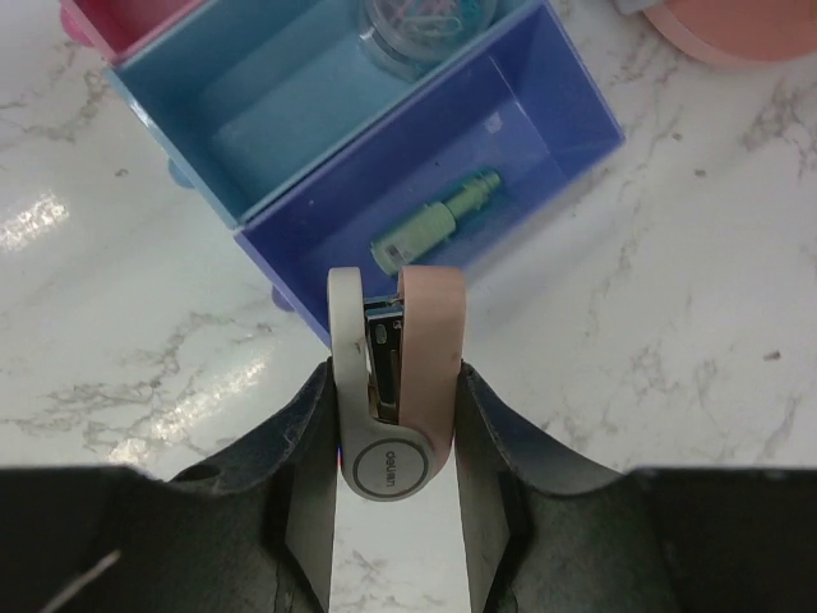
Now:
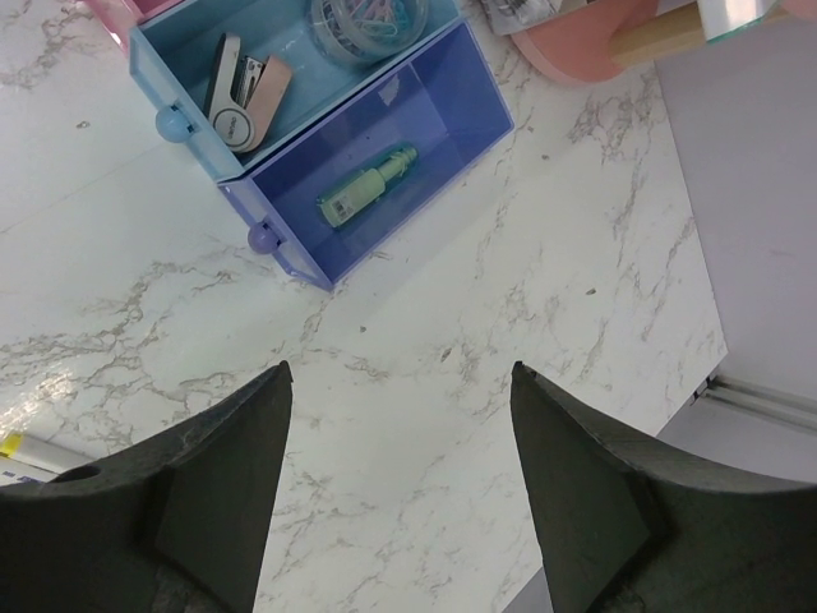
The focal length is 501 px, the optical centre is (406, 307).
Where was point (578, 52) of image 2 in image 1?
[757, 21]
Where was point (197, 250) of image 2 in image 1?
[235, 300]
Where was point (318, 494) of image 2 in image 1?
[371, 578]
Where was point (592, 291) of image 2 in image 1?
[775, 356]
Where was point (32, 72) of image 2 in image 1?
[76, 124]
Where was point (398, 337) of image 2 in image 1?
hidden
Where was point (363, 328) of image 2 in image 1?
hidden
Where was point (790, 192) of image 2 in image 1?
out of view
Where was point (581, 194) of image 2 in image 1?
[760, 221]
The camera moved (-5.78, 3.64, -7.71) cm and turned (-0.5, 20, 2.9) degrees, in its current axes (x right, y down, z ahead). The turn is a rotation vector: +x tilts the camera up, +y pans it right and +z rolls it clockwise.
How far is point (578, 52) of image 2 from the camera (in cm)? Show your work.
Same point in image 1: (757, 21)
Lens distortion: small
Without the rotation = (757, 21) rotated by (0.5, -20, -2.9) degrees = (529, 47)
Parallax in x = 529 - 578 = -49 px
Pixels from centre = 529 - 406 = 123 px
Depth = (focal length * move right - pixels from centre * move ahead) / parallax = (501 * (-5.78) - 123 * (-7.71)) / (-49) = (-2895.78 - (-948.33)) / (-49) = -1947.45 / (-49) = 39.7 cm
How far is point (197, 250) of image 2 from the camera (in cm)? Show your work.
Same point in image 1: (235, 300)
Lens distortion: small
Without the rotation = (235, 300) rotated by (0.5, -20, -2.9) degrees = (2, 309)
Parallax in x = 2 - 197 = -195 px
Pixels from centre = 2 - 406 = -404 px
Depth = (focal length * move right - pixels from centre * move ahead) / parallax = (501 * (-5.78) - (-404) * (-7.71)) / (-195) = (-2895.78 - 3114.84) / (-195) = -6010.62 / (-195) = 30.8 cm
